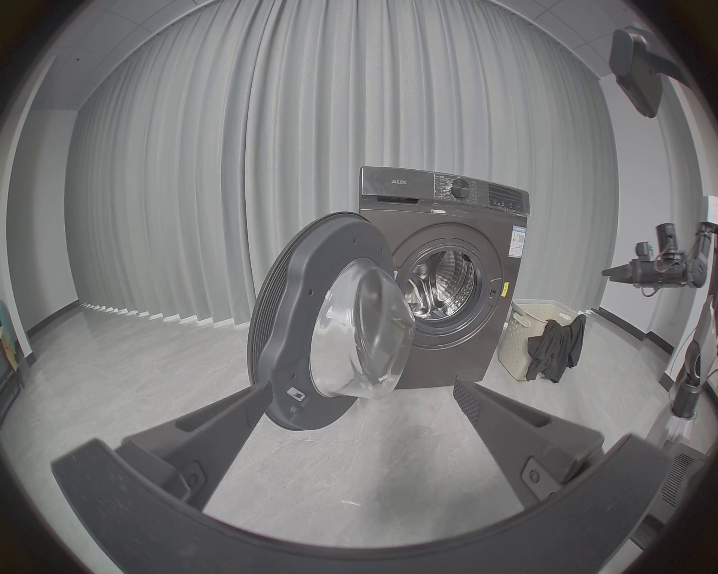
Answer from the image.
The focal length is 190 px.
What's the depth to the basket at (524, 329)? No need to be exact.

It's roughly 72 centimeters from the lens.

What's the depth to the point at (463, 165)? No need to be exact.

It's roughly 98 centimeters from the lens.

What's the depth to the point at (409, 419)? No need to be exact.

It's roughly 64 centimeters from the lens.

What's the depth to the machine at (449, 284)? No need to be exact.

It's roughly 87 centimeters from the lens.

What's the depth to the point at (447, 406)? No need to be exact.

It's roughly 68 centimeters from the lens.

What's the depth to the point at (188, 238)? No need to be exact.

It's roughly 102 centimeters from the lens.

